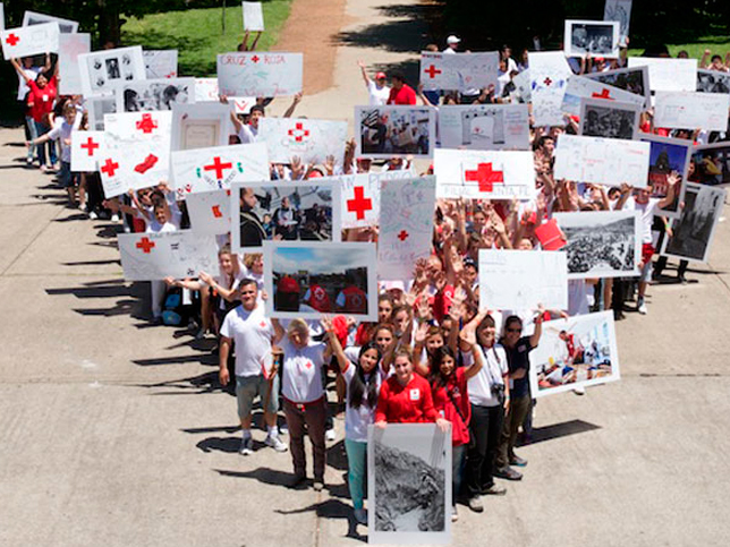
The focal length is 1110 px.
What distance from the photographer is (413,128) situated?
13066 millimetres

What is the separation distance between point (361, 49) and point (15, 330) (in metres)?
17.7

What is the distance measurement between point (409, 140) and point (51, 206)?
634 cm

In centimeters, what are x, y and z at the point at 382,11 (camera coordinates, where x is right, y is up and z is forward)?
(53, 793, 3372)

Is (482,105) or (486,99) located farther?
(486,99)

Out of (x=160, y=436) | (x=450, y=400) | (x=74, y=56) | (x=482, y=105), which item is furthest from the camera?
(x=74, y=56)

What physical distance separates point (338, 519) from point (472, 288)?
2442 millimetres

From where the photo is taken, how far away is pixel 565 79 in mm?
15342

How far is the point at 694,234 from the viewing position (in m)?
13.0

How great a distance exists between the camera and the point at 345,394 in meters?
8.63

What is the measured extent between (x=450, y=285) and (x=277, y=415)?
194 cm

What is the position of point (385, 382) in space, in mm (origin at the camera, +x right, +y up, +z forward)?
(149, -774, 7921)

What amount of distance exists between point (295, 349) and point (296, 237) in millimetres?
1784

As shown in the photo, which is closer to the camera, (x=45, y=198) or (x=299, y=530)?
(x=299, y=530)

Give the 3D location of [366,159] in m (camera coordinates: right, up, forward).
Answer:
(0.02, 1.40, 13.59)

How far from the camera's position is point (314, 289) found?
8.76m

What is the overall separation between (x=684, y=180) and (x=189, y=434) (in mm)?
6256

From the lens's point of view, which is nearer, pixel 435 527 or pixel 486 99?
pixel 435 527

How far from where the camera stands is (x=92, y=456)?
9.41m

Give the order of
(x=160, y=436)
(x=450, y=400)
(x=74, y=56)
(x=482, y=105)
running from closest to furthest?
(x=450, y=400) < (x=160, y=436) < (x=482, y=105) < (x=74, y=56)

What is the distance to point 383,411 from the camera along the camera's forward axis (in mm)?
7909

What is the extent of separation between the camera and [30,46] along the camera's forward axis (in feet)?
60.0

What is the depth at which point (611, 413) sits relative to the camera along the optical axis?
10.2 meters
